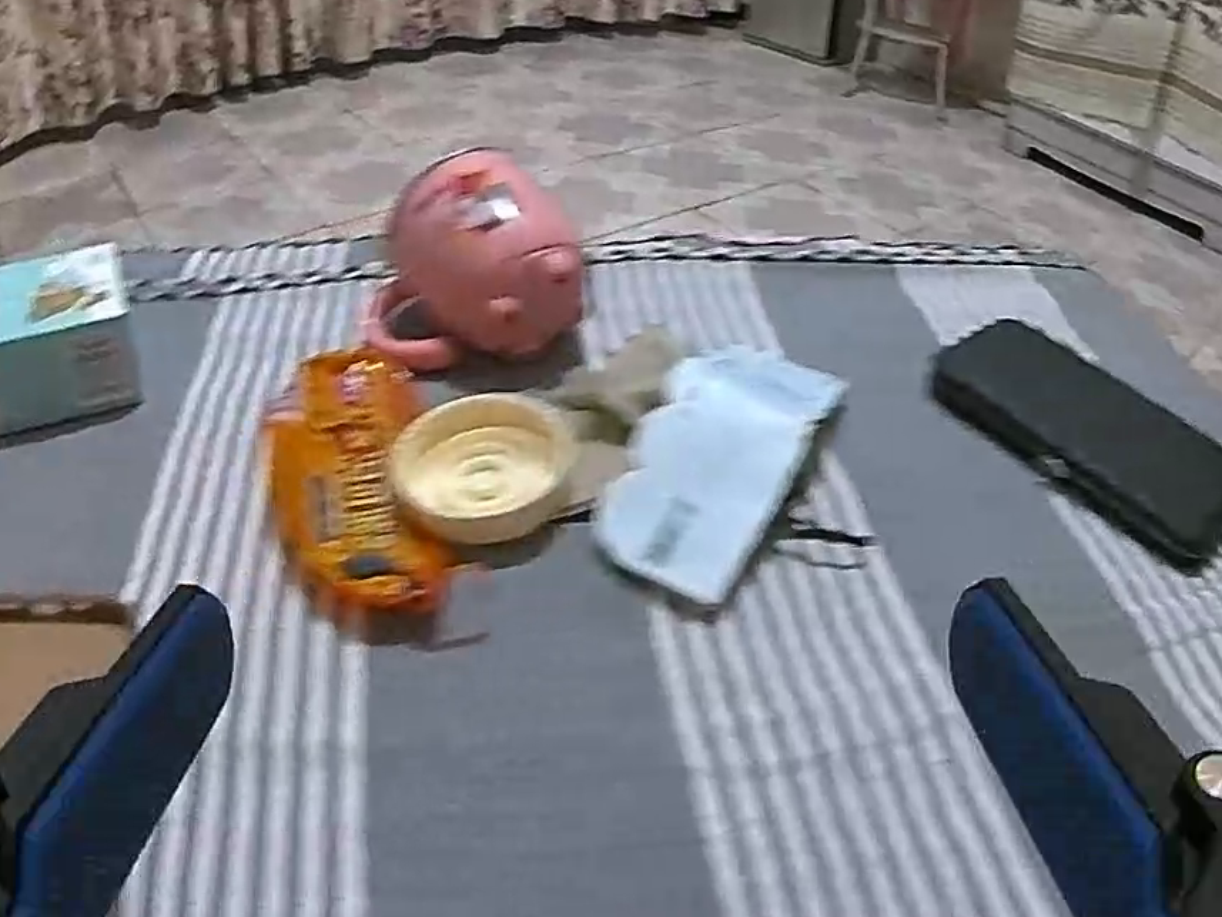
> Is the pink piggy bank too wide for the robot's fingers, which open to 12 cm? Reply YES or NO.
NO.
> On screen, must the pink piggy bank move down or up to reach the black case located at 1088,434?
down
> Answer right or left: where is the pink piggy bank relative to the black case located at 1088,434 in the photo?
left
